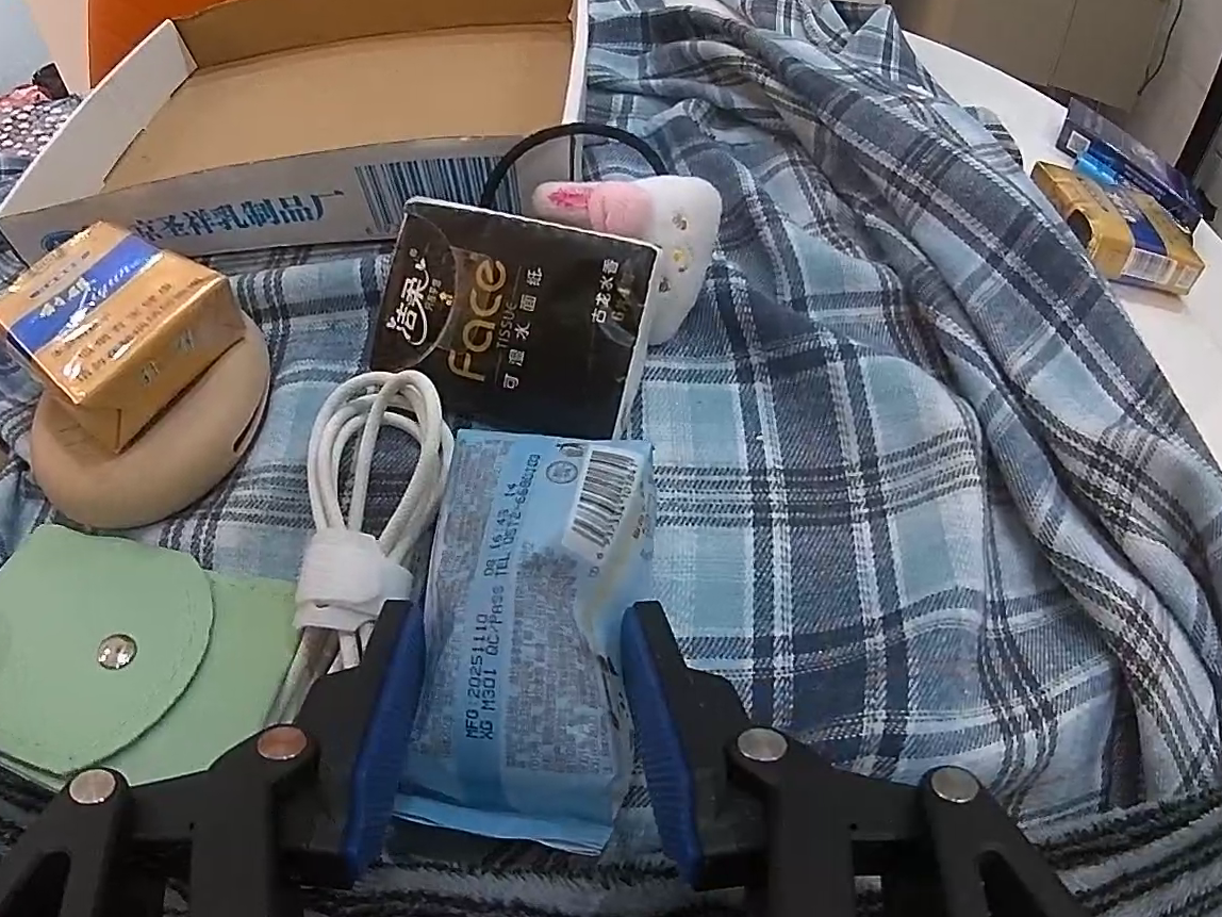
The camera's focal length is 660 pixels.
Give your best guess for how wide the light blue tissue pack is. 0.034 m wide.
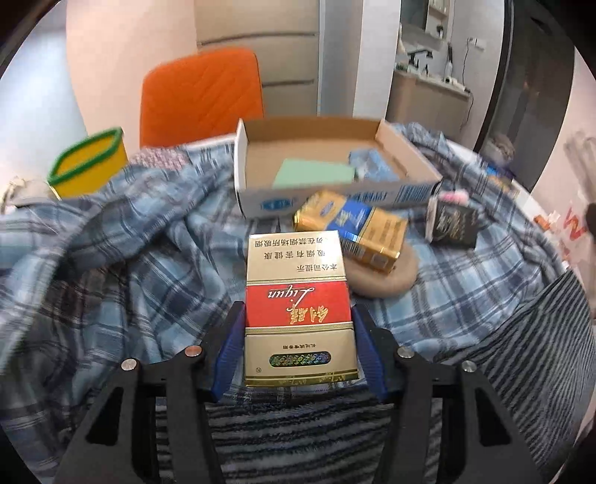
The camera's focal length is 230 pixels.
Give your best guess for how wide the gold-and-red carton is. 0.053 m wide.
